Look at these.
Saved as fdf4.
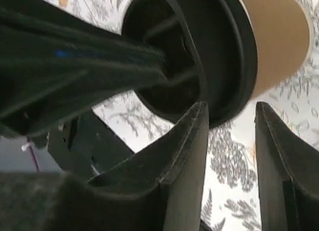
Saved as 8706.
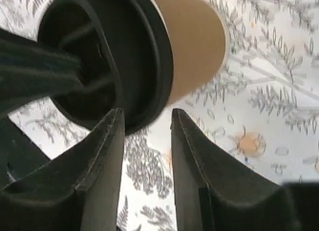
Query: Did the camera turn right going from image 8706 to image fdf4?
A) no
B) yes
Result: A) no
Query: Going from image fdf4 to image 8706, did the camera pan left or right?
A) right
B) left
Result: A) right
